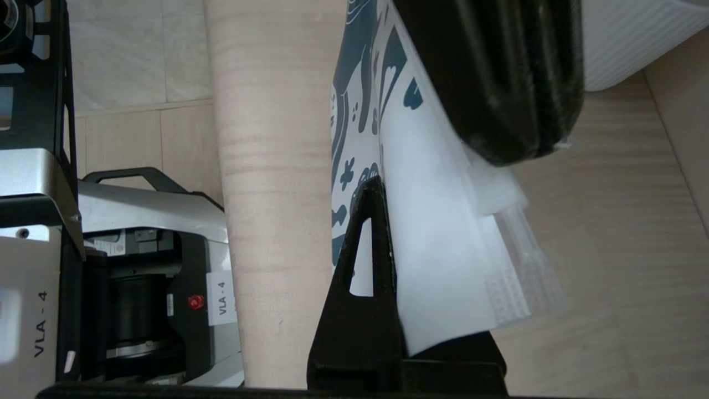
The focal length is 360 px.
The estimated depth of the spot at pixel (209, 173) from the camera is 42.9 inches.
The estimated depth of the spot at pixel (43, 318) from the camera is 14.0 inches.
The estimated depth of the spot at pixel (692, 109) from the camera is 10.8 inches.
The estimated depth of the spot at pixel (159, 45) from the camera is 47.6 inches.
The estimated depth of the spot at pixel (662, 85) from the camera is 11.6 inches.
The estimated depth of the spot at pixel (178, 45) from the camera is 47.7 inches.
